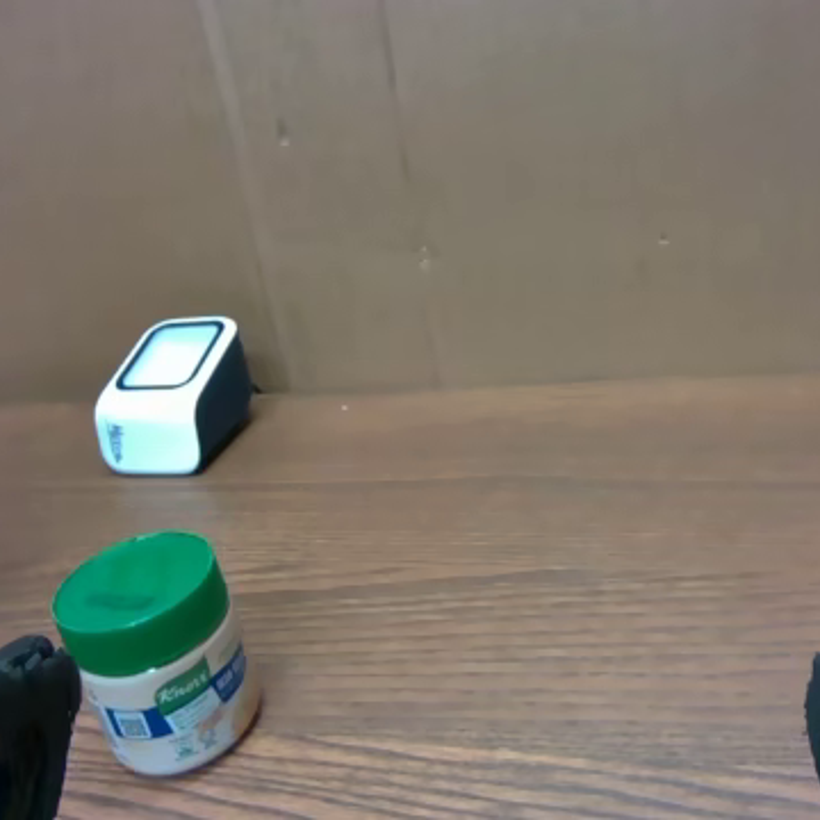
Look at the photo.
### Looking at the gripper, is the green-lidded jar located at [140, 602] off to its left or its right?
left

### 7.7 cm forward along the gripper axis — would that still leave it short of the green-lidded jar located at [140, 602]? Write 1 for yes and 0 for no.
1

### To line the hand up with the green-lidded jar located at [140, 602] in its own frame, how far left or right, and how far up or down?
left 12.6 cm; down 12.0 cm

